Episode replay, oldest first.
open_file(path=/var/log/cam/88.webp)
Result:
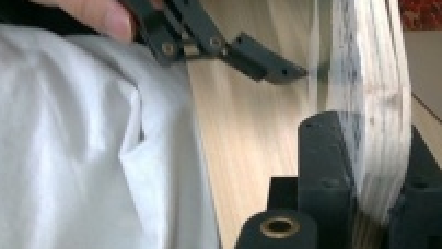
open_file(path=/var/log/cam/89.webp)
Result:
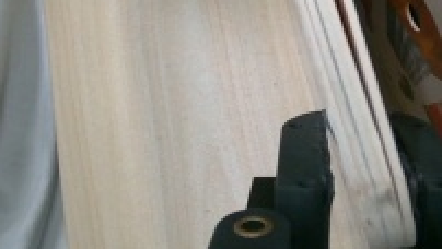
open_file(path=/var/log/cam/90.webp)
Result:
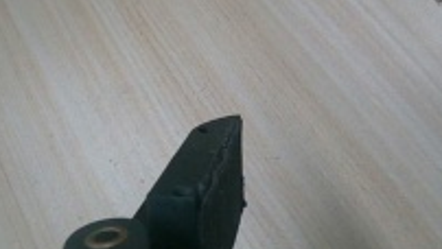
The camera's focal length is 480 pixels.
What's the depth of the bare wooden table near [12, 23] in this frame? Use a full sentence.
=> The camera's distance to the bare wooden table near [12, 23] comes out to 21.7 cm.
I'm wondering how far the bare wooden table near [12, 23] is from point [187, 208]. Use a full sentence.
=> Between point [187, 208] and the bare wooden table near [12, 23], the distance is 17.5 cm.
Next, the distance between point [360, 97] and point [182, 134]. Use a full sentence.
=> As the crow flies, point [360, 97] to point [182, 134] is 6.4 cm.
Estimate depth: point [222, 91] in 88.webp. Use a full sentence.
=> The distance from the camera to point [222, 91] in 88.webp is 28.7 cm.
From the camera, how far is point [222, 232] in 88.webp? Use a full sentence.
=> The estimated depth of point [222, 232] in 88.webp from the camera is 25.3 cm.
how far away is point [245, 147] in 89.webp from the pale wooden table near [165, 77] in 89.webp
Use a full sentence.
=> A straight line from the pale wooden table near [165, 77] in 89.webp to point [245, 147] in 89.webp would be 4.8 cm long.
